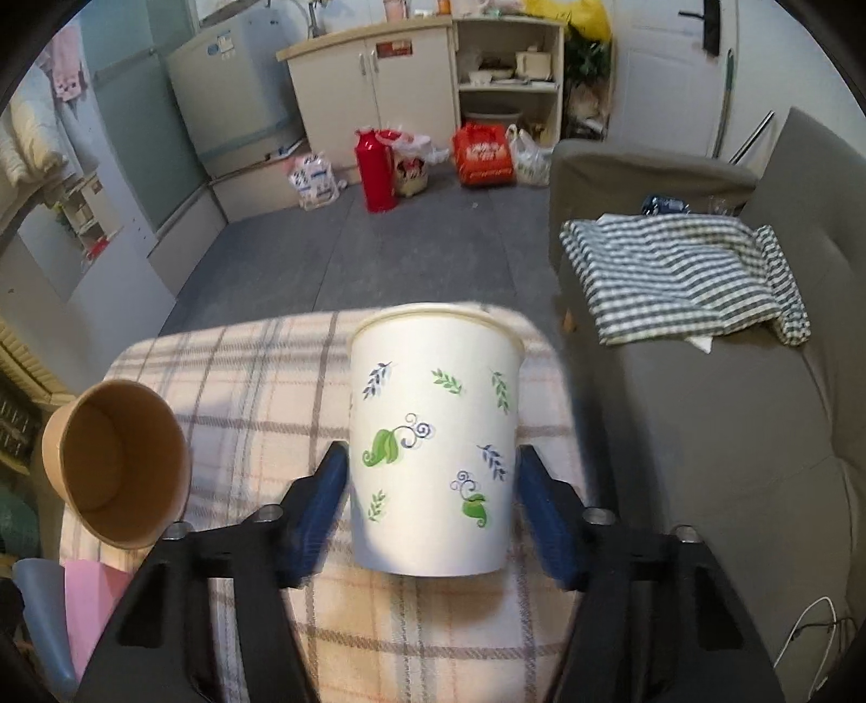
To reach the checked cloth at [677, 271], the white paper cup would have to move horizontally in the image, toward the right.
toward the checked cloth at [677, 271], the camera-relative depth direction for the white paper cup: farther
Considering only the image's vertical axis, the way the white paper cup lies from the checked cloth at [677, 271] is down.
